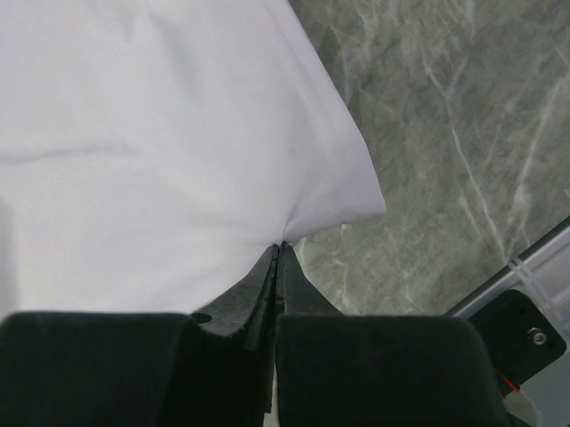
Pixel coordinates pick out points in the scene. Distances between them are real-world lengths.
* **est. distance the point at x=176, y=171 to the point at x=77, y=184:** 2.9 in
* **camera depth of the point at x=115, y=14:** 9.0 in
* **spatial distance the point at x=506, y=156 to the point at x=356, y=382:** 10.7 in
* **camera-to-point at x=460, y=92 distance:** 9.5 in
